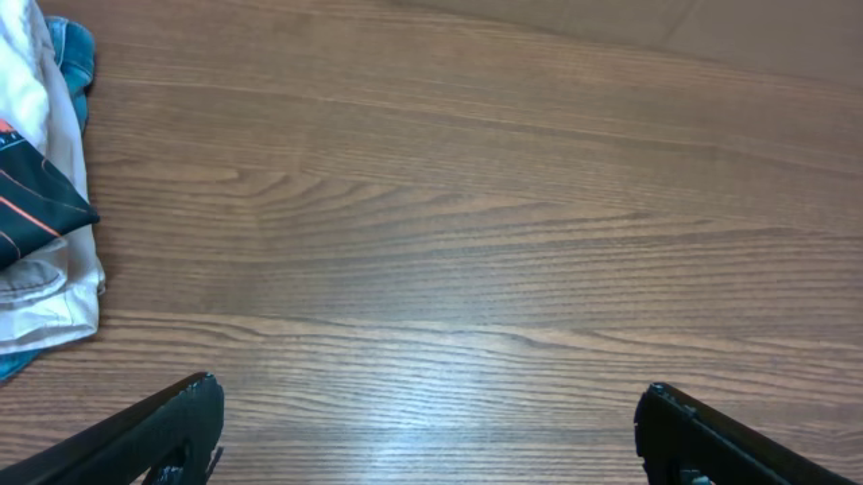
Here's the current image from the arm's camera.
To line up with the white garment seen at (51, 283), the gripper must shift left.
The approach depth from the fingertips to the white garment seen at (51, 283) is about 139 millimeters.
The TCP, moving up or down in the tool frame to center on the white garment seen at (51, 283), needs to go 56 millimeters down.
